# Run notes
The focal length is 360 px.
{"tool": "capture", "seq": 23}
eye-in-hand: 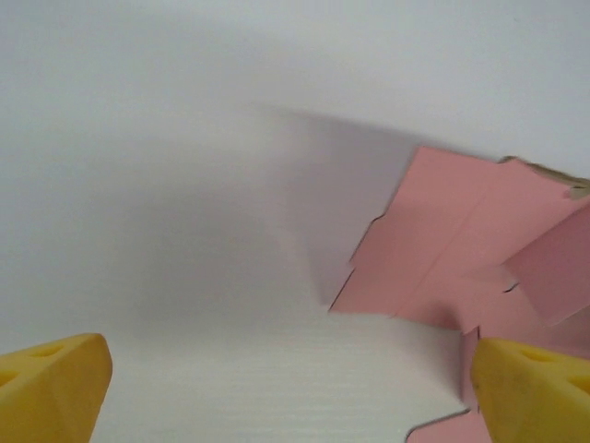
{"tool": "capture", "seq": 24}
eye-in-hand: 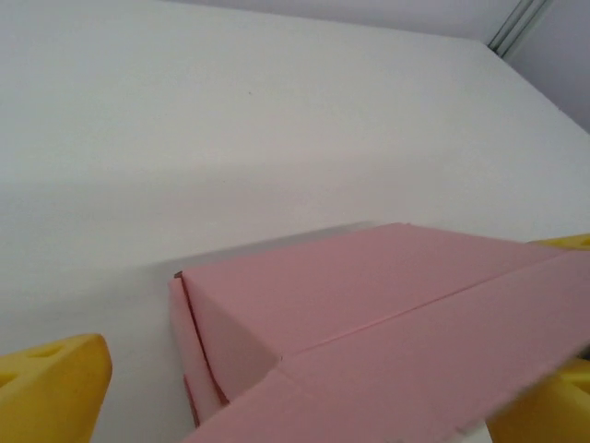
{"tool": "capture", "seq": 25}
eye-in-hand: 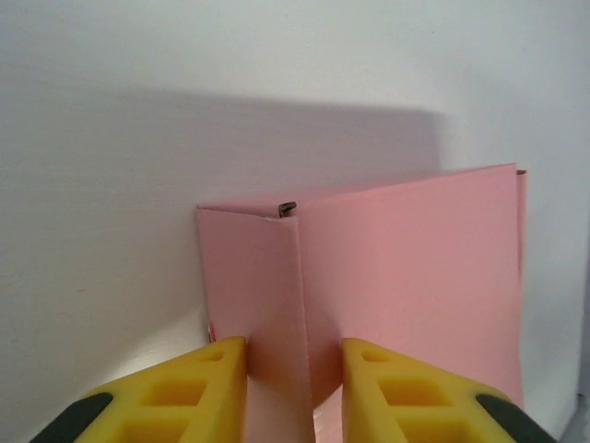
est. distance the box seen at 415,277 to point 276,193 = 5.5 cm
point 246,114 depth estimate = 11.8 cm
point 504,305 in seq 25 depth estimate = 17.9 cm
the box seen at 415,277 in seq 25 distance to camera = 11.8 cm
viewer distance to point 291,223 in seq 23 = 19.5 cm
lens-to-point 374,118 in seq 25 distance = 16.8 cm
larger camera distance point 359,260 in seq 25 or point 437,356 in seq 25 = point 437,356 in seq 25
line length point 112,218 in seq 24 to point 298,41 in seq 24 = 33.1 cm
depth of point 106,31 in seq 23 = 20.0 cm
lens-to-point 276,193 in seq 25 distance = 12.9 cm
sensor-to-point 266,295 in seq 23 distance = 18.1 cm
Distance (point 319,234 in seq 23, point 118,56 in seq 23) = 14.8 cm
